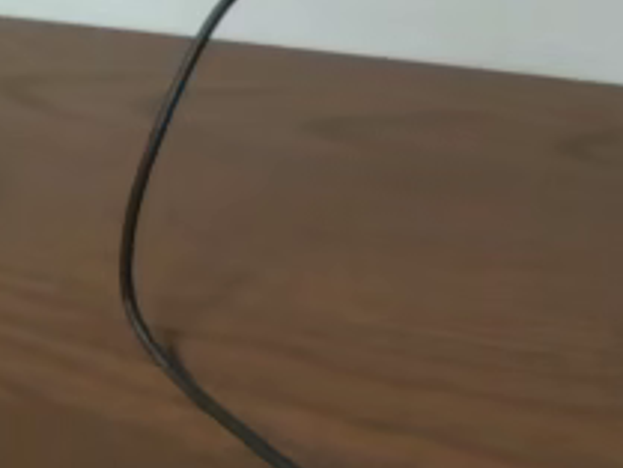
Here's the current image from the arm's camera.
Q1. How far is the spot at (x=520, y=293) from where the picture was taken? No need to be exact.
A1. The depth is 0.40 m.

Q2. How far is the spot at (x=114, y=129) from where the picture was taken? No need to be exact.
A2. The depth is 0.52 m.

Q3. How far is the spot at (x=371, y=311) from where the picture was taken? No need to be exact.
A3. The depth is 0.39 m.

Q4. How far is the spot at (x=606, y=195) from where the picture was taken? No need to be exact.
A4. The depth is 0.47 m.

